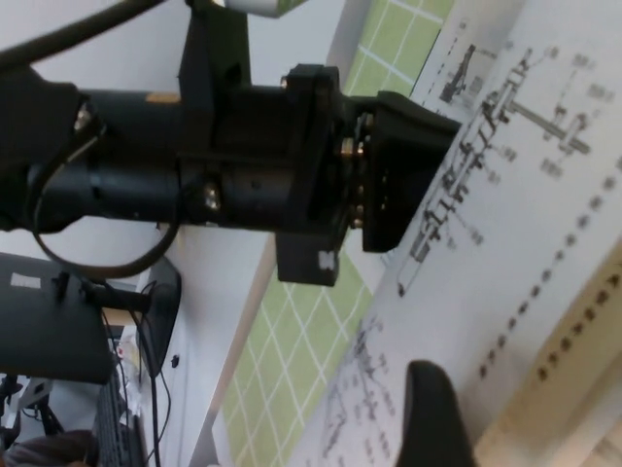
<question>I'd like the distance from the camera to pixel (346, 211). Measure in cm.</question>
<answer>21.5</answer>
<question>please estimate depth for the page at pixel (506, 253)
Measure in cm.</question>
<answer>12.9</answer>
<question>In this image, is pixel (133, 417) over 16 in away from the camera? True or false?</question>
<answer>true</answer>
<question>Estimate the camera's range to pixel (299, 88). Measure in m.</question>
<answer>0.215</answer>
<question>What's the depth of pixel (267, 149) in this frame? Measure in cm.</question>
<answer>21.2</answer>
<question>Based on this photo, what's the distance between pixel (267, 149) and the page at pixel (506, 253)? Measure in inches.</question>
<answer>4.2</answer>
